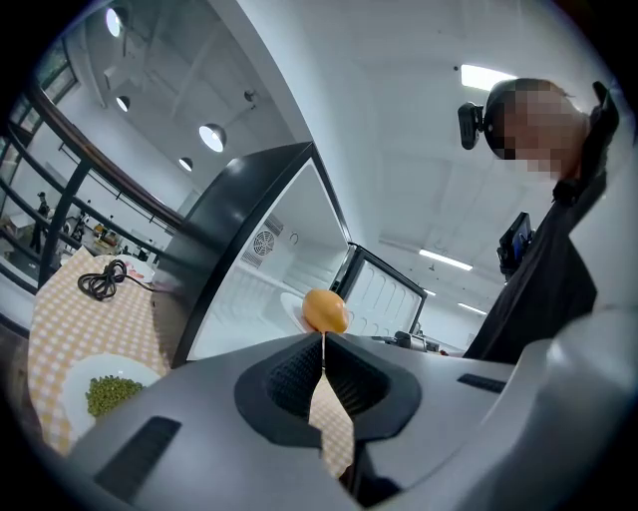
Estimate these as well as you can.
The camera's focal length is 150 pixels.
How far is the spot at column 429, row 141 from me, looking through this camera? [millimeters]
Maybe 1741 millimetres.
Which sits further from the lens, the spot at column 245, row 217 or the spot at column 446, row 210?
The spot at column 446, row 210 is deeper.
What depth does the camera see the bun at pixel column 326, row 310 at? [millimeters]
Around 237 millimetres.
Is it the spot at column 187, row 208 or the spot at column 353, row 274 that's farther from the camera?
The spot at column 187, row 208, by depth.
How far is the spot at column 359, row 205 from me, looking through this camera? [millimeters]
The spot at column 359, row 205 sits about 2561 millimetres away.
